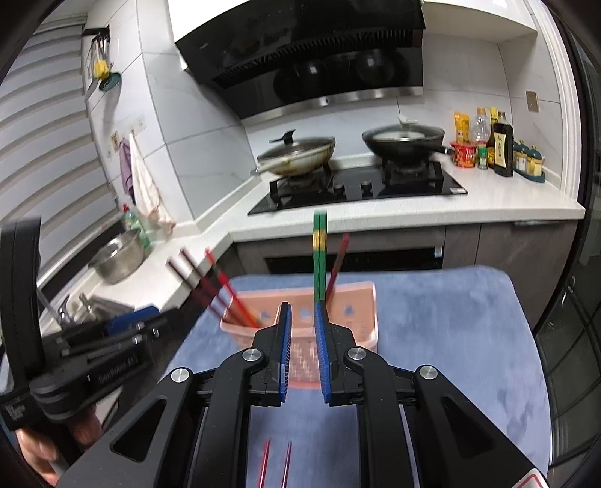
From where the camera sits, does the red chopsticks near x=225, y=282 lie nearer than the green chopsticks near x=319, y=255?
nope
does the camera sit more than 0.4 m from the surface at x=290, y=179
yep
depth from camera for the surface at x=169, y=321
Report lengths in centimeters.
Close to 15.8 cm.
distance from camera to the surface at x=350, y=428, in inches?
Approximately 9.5 in.
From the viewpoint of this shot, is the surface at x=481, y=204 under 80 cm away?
yep
